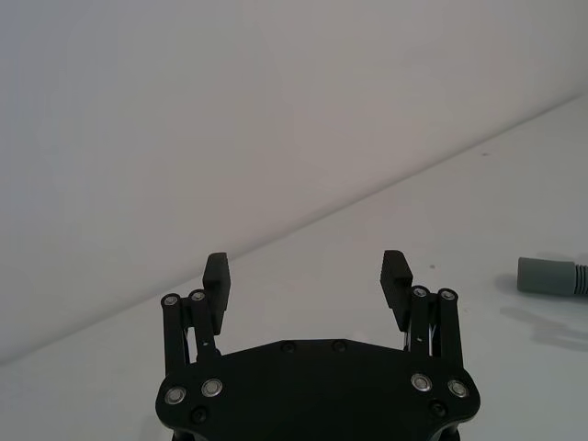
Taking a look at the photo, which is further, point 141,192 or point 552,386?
point 141,192

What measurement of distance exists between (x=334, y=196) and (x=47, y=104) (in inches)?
12.29

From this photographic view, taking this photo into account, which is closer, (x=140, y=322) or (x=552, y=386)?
(x=552, y=386)

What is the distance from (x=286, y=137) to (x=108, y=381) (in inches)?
11.07

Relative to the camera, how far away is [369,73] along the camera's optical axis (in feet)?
1.40

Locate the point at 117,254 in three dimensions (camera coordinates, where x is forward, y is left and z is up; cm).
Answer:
(35.0, 17.1, -3.2)

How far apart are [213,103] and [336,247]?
0.611ft

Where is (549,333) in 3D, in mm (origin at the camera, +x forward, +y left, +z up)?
(260, -186, -81)

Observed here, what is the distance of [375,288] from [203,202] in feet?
0.62

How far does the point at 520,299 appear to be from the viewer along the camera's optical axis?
0.29m

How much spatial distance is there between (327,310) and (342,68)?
0.865 feet

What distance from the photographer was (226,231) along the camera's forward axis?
39.8 centimetres

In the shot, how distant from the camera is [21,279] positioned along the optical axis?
315 millimetres

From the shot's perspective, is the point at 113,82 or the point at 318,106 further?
the point at 318,106

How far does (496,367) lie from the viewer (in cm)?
24.1

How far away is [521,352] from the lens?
24.9 centimetres

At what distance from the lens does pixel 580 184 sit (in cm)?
43.6

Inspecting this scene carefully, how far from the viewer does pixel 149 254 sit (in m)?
0.37

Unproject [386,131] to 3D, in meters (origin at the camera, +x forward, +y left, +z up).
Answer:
(0.479, -0.124, 0.120)

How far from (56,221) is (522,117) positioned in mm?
738

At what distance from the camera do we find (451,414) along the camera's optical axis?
0.09m
